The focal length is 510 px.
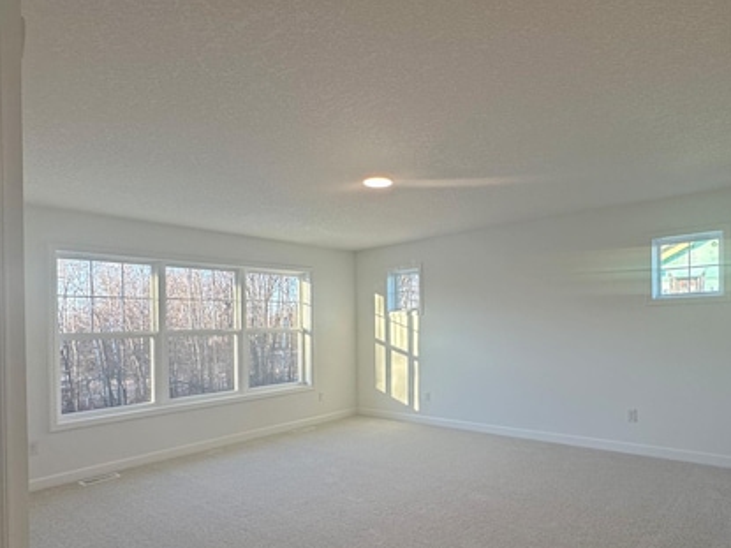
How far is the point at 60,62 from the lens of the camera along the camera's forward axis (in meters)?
2.19

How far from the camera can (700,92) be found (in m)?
2.26

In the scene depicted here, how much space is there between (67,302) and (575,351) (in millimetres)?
4640

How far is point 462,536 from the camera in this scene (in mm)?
2875

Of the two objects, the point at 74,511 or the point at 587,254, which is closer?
the point at 74,511

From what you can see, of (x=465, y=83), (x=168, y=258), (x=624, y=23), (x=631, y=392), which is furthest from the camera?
(x=168, y=258)

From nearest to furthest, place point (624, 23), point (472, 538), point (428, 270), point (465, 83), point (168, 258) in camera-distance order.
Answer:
point (624, 23)
point (465, 83)
point (472, 538)
point (168, 258)
point (428, 270)

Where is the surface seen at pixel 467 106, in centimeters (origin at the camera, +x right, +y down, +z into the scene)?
(49, -78, 245)

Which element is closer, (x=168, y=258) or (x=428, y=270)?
(x=168, y=258)

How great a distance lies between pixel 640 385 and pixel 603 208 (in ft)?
5.57

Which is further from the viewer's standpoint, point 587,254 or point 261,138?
point 587,254

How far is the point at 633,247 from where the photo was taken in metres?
4.54

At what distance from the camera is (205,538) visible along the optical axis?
309 cm

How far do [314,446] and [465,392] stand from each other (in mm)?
1836

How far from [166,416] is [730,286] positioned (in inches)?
206

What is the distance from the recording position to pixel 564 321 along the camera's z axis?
16.4ft

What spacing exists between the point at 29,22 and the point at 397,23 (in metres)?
1.20

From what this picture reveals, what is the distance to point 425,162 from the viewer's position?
3.33 meters

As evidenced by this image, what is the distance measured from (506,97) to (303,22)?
0.98 meters

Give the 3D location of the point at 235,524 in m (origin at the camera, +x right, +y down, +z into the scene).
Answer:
(-0.82, 1.61, 3.28)

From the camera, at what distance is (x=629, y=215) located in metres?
4.57

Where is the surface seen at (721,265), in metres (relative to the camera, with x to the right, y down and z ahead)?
(2.98, -0.08, 3.98)

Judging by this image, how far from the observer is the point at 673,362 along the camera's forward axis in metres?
4.20
